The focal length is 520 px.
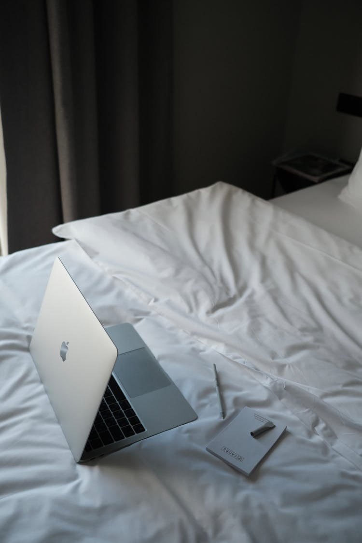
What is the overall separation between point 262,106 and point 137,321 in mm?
2028

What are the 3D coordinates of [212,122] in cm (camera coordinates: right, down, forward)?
(17, -80, 281)

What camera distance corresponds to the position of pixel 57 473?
88 cm

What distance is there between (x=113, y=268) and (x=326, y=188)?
112cm

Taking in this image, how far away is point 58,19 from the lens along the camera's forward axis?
1903 mm

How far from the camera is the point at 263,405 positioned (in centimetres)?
106

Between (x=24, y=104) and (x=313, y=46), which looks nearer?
(x=24, y=104)

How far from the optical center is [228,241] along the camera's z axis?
1.62m

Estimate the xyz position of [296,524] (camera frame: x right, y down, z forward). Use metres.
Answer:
(0.18, 0.40, 0.82)

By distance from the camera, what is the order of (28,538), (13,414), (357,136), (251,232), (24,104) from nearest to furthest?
(28,538), (13,414), (251,232), (24,104), (357,136)

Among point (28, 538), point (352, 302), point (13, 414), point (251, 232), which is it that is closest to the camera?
point (28, 538)

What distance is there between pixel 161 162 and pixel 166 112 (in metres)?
0.24

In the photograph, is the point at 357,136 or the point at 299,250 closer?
the point at 299,250

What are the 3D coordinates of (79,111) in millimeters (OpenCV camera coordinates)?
(-427, -673, 2180)

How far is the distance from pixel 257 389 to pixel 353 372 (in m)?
0.21

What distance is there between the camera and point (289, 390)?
1.07m

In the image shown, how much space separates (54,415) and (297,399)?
19.1 inches

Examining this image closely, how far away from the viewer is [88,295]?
4.51ft

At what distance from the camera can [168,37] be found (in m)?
2.31

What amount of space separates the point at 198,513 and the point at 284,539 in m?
0.14

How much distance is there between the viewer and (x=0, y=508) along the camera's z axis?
2.64ft

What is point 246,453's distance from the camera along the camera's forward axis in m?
0.94

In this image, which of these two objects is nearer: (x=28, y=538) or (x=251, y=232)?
(x=28, y=538)
